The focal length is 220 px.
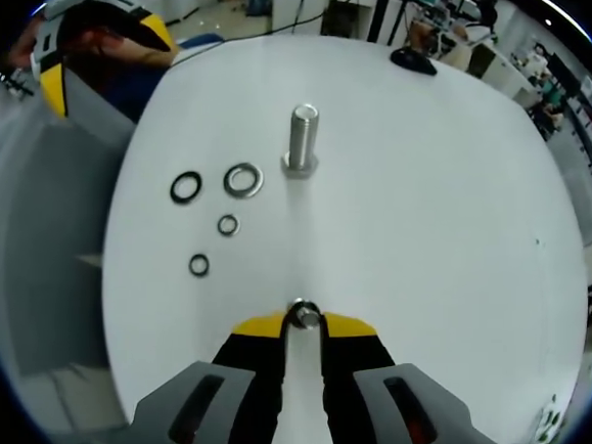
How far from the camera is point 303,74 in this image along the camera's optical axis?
258 mm

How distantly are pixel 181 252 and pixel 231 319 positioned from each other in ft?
0.226

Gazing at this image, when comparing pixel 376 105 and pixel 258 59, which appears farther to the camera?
pixel 258 59

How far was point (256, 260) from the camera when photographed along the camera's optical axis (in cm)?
16.2

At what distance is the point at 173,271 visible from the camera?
155 millimetres

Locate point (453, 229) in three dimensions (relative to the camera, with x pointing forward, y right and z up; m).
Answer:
(0.179, 0.161, -0.008)

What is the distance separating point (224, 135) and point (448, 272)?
10.31 inches

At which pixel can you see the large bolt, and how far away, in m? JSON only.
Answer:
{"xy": [302, 139], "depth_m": 0.151}

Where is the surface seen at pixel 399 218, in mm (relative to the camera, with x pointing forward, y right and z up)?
(181, 93, 3)

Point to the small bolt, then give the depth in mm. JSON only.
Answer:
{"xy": [304, 315], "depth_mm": 122}

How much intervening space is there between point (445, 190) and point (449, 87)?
0.303 metres

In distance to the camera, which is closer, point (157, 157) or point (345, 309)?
point (345, 309)

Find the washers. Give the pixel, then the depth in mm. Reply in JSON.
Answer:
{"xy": [244, 179], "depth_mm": 188}

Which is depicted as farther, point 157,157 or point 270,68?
point 270,68

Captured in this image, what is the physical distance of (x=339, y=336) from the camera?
0.259 feet

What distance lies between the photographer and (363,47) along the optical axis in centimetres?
31.8

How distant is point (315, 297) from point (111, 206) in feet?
0.747

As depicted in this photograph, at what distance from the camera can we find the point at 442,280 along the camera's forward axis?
0.160 meters

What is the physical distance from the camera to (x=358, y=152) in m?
0.205

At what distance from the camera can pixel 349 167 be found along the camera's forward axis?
0.649 feet
